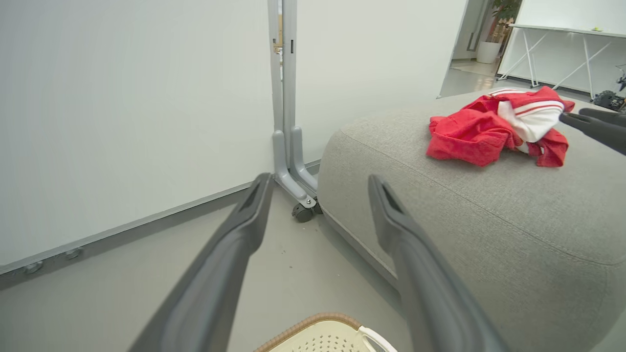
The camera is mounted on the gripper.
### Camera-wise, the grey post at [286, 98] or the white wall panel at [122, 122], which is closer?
The white wall panel

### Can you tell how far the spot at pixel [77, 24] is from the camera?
39.9 centimetres

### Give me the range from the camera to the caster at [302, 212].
73.7 centimetres

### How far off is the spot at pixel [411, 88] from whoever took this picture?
112.1 centimetres

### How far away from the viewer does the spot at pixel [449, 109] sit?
61.1 centimetres

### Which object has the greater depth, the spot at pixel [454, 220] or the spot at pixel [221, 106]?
The spot at pixel [221, 106]

